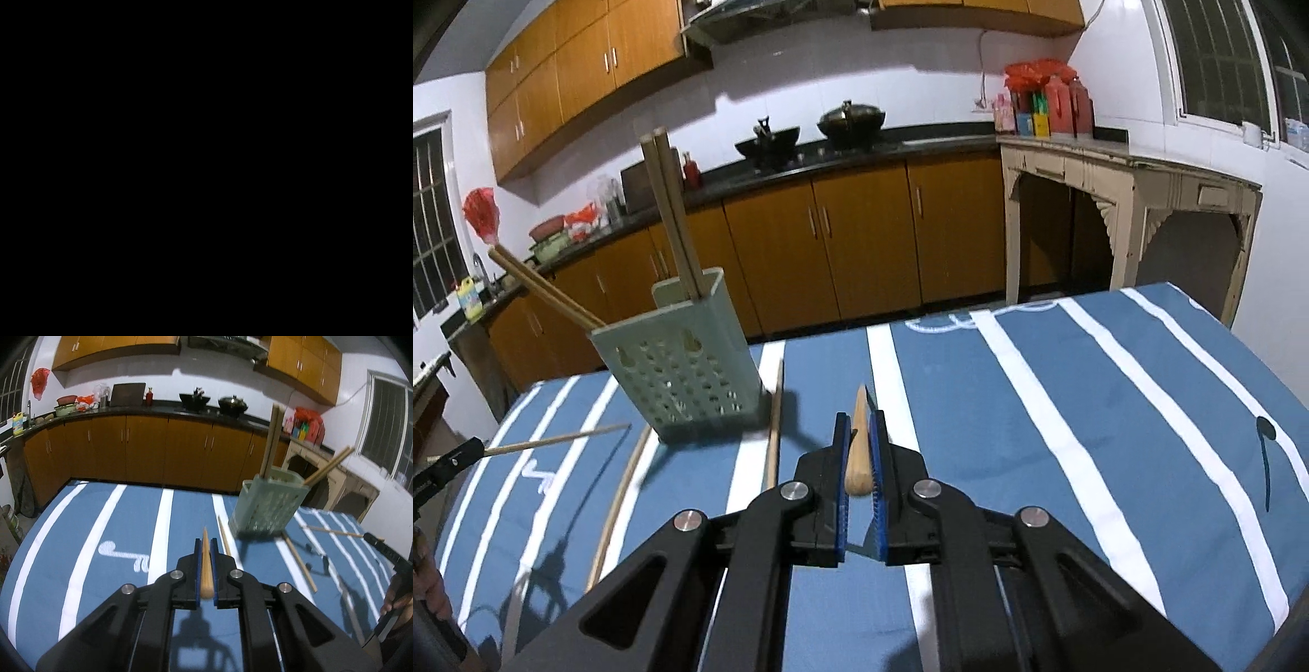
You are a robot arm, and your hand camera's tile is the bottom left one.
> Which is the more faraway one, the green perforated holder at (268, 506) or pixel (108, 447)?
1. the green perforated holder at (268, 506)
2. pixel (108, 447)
2. pixel (108, 447)
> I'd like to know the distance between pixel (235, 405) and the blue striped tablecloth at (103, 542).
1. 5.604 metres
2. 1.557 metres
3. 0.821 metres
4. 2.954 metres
2. 1.557 metres
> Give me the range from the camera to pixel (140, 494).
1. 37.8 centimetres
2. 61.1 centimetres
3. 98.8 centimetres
1. 37.8 centimetres
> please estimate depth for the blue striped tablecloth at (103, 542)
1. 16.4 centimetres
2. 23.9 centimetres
2. 23.9 centimetres
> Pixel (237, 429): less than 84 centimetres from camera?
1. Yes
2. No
2. No
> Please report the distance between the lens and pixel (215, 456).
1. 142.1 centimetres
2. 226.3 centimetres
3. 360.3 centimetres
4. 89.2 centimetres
1. 142.1 centimetres
